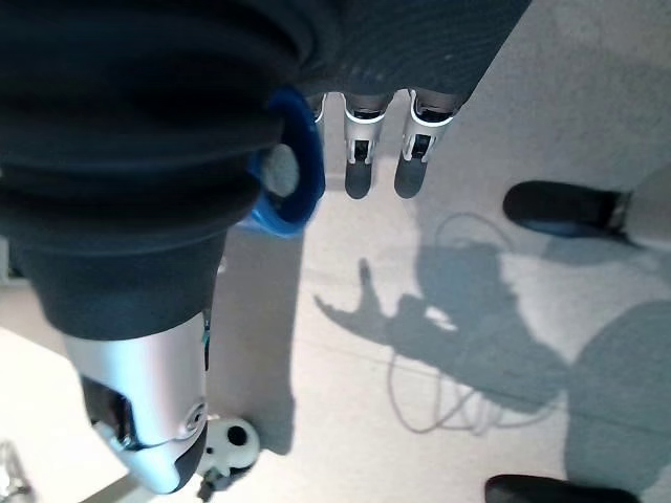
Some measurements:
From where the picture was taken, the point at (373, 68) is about nine centimetres away.
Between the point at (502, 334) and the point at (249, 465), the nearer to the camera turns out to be the point at (502, 334).
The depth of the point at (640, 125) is forty-four centimetres.
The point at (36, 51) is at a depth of five centimetres.
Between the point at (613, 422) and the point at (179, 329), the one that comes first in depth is the point at (179, 329).
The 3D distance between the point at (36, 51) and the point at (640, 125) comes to sixty-four centimetres.
